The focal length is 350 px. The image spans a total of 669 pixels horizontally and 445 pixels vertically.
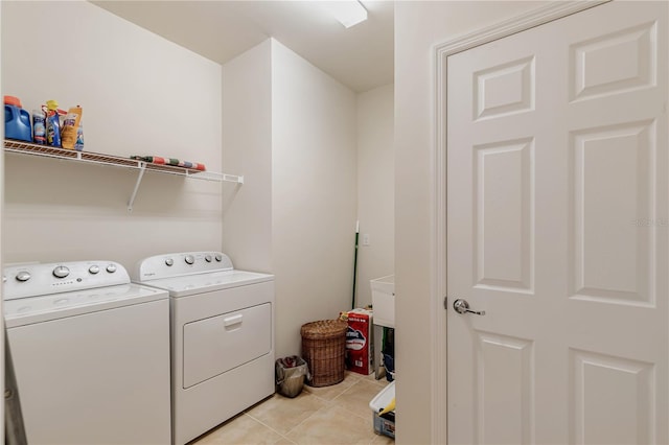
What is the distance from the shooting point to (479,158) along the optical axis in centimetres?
153

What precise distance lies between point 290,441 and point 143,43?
9.23 ft

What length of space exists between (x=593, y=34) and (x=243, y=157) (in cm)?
231

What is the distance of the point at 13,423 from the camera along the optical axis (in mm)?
1488

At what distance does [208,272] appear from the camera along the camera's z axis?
268cm

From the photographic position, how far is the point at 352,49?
2816 mm

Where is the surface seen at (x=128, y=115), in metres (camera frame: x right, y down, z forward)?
(-1.42, -0.74, 2.43)

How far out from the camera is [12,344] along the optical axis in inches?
55.5

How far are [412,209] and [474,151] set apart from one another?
370 mm

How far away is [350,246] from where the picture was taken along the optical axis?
11.6ft

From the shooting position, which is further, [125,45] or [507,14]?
[125,45]

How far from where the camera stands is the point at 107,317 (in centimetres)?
168

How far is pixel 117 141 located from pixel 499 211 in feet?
7.79

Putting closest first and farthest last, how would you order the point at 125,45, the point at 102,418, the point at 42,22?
the point at 102,418, the point at 42,22, the point at 125,45

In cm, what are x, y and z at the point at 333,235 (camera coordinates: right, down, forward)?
(0, 12, 332)

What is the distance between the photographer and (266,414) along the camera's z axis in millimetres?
2322

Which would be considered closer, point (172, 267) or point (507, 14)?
point (507, 14)

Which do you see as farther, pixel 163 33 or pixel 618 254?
pixel 163 33

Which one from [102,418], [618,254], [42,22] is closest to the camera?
[618,254]

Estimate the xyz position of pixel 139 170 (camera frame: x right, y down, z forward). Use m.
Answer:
(-1.34, -0.35, 2.42)

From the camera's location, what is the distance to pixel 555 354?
1374 millimetres

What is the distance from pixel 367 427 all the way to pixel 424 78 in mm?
2013

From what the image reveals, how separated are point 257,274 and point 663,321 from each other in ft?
7.30
